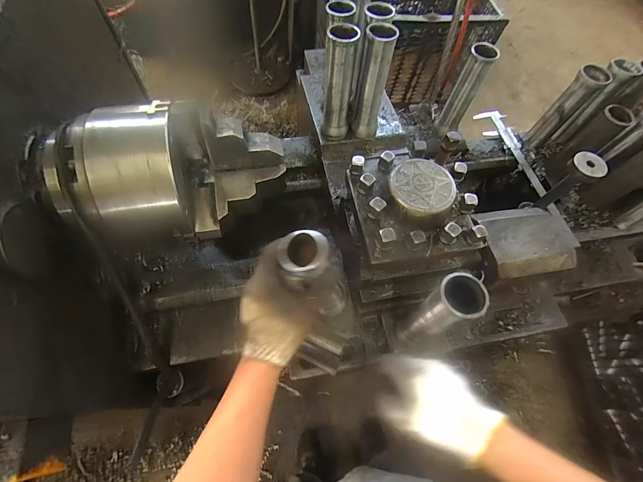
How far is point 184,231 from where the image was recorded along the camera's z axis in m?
0.437

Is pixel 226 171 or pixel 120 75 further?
pixel 120 75

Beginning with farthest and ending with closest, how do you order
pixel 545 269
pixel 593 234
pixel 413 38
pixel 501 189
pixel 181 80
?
pixel 181 80 → pixel 413 38 → pixel 501 189 → pixel 593 234 → pixel 545 269

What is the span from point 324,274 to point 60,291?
36.9cm

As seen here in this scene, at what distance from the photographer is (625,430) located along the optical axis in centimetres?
103.8

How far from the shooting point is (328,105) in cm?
57.6

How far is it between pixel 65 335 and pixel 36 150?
247 millimetres

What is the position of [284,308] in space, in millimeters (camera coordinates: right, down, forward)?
(-42, 78, 354)

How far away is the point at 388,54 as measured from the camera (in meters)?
0.494

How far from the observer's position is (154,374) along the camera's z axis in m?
0.612

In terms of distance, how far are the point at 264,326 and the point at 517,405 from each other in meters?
1.360

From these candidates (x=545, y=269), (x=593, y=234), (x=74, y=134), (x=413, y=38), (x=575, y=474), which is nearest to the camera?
(x=575, y=474)

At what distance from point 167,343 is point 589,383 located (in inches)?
58.94

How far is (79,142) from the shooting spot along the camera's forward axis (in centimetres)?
37.3

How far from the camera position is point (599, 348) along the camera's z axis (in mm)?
1168

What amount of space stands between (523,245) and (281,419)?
3.654 feet

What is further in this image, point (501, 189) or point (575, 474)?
point (501, 189)

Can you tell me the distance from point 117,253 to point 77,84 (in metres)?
0.300

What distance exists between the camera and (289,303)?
35.6cm

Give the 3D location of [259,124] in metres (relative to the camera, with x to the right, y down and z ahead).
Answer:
(-0.269, -0.504, 1.335)

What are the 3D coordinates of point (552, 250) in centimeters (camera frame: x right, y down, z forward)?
(35.8, 1.5, 47.8)

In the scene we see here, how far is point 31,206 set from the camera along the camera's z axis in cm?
38.7

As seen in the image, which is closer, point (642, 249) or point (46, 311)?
point (46, 311)
